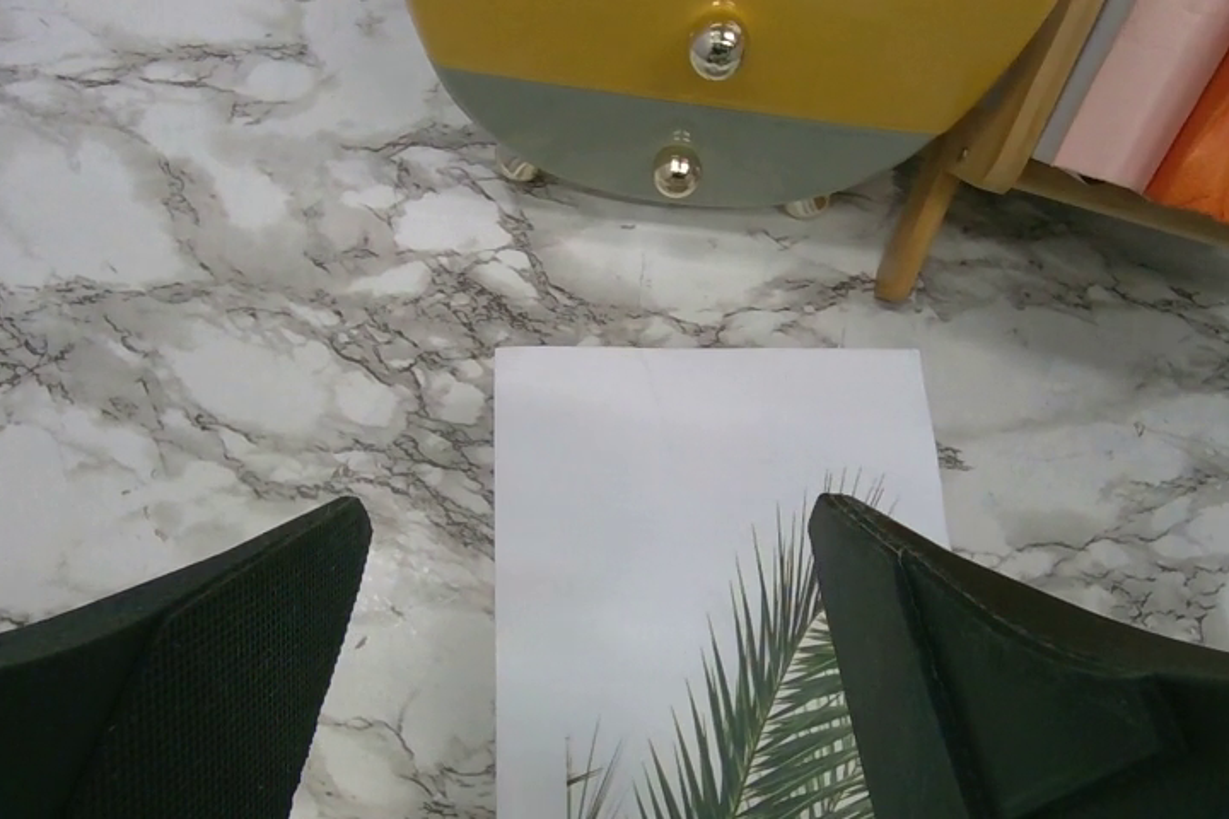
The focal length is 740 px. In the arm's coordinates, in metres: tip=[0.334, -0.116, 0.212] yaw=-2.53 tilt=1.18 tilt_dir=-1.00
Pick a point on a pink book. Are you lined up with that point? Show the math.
Pink book: at (1122, 110)
Where the gripper would land, going straight down: (566, 570)
Offset right in the picture ~ 0.186 m
Offset up in the picture ~ 0.148 m
Picture right, in the arm's axes = (cos(yaw), sin(yaw)) = (cos(-2.53), sin(-2.53)) = (-0.819, -0.574)
Picture up, in the arm's axes = (-sin(yaw), cos(yaw)) = (0.574, -0.819)
Move = offset right * picture right + offset up * picture up = 0.186 * (-0.819, -0.574) + 0.148 * (0.574, -0.819) = (-0.067, -0.228) m
Target = tip + move = (0.334, -0.116) + (-0.067, -0.228) = (0.267, -0.344) m
Distance to move = sqrt((-0.067)**2 + (-0.228)**2) = 0.238 m
Lined up (within 0.02 m)? 0.238 >= 0.02, so no
